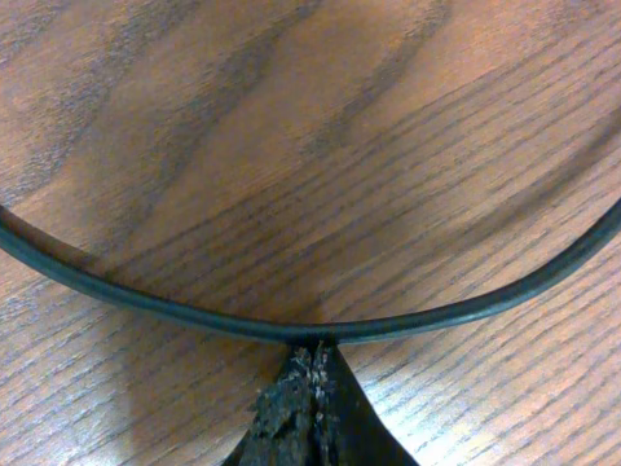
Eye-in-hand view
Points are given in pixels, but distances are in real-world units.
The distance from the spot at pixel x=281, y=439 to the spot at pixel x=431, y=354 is 5 cm.
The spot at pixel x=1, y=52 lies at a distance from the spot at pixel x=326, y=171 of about 7 cm.
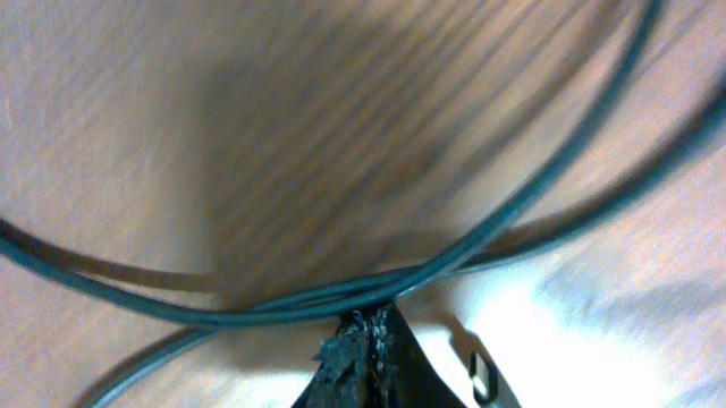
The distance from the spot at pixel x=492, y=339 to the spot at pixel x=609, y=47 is 8 cm.
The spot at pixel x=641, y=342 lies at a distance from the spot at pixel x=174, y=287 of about 13 cm.
